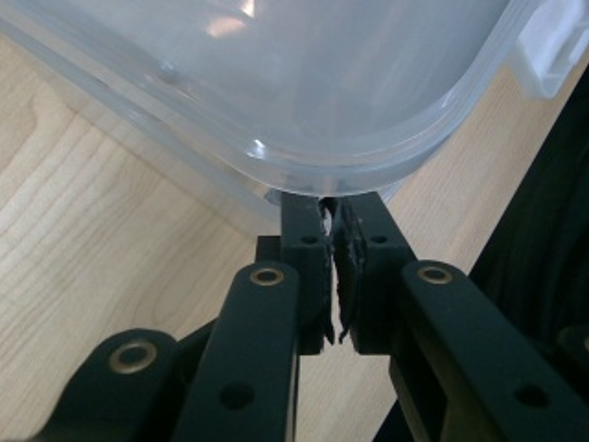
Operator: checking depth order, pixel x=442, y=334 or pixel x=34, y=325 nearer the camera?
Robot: Pixel x=442, y=334
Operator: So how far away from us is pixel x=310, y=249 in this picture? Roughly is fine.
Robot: 8 cm
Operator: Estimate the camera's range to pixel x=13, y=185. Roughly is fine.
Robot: 21 cm
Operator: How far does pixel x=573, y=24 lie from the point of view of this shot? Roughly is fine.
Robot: 19 cm
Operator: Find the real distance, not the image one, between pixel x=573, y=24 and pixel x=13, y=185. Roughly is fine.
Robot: 29 cm
